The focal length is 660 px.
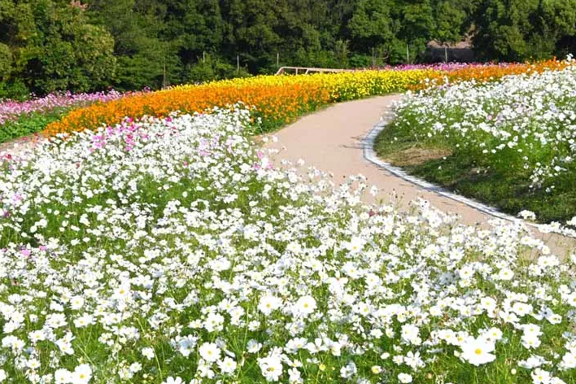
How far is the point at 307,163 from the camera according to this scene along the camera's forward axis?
10.9m

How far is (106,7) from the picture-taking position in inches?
1328

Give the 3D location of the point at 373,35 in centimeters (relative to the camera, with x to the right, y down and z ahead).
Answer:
(540, -994, 4145)

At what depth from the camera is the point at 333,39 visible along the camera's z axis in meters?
41.8

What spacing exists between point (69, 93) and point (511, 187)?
24.5 metres

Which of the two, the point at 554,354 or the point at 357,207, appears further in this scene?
the point at 357,207

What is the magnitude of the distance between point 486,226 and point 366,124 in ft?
31.5

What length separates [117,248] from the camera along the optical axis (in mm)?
5802

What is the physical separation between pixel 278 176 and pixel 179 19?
3751 centimetres

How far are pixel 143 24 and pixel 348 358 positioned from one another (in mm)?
38804

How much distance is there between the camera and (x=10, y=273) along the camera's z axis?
5127 millimetres

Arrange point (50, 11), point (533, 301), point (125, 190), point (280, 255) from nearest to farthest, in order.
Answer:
point (533, 301) < point (280, 255) < point (125, 190) < point (50, 11)

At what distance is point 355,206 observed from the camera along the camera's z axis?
21.3 feet

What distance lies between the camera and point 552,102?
988 cm

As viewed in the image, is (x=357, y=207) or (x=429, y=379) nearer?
(x=429, y=379)

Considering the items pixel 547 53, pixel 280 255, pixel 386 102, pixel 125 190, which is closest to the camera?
pixel 280 255

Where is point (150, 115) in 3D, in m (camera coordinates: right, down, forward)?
(-2.99, -1.65, 14.41)

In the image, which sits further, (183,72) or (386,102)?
(183,72)

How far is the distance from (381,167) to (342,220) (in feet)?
15.8

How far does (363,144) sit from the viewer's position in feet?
42.5

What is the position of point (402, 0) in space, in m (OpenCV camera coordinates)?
(7.65, -12.82, 43.58)

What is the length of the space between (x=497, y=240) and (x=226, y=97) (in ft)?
42.4

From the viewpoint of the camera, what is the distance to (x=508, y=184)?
26.2 ft
